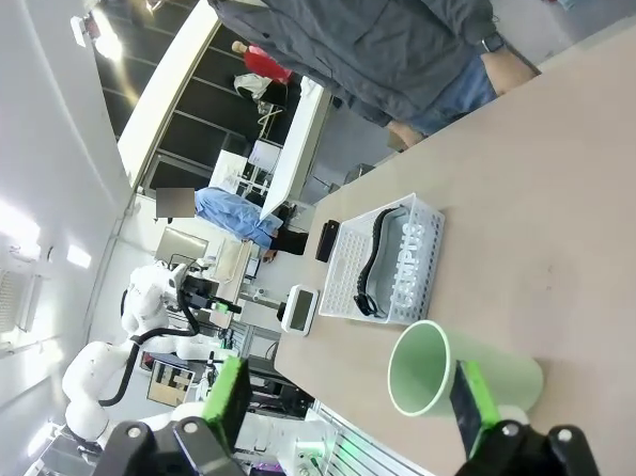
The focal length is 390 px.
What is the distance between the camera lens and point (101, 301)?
5.400m

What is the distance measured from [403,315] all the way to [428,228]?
14.6 cm

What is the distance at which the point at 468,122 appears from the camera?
0.689 meters

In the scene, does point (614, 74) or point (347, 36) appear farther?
point (347, 36)

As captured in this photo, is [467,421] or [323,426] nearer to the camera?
[467,421]

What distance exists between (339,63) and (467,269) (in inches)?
18.24

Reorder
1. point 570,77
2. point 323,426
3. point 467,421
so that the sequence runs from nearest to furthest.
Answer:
1. point 467,421
2. point 570,77
3. point 323,426

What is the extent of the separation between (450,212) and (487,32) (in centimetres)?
33.6

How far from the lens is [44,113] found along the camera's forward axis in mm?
3083

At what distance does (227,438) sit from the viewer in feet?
0.319

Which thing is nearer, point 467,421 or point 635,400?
point 467,421

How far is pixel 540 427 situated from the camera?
356 millimetres

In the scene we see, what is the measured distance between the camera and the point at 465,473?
7.1cm

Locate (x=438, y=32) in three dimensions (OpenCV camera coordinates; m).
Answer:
(0.217, -0.374, 0.617)

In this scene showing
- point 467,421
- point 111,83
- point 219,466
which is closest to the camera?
point 219,466

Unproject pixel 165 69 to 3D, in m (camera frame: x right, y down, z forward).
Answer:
(-2.278, -2.528, 5.168)

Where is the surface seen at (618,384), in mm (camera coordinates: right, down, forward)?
(290, 139, 276)

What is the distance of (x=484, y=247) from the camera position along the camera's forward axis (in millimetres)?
565

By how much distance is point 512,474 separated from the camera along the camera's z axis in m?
0.082

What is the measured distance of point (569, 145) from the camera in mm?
426

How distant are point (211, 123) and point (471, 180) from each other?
5.511 metres

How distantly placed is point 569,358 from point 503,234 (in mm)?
223

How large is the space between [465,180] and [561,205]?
0.821 ft
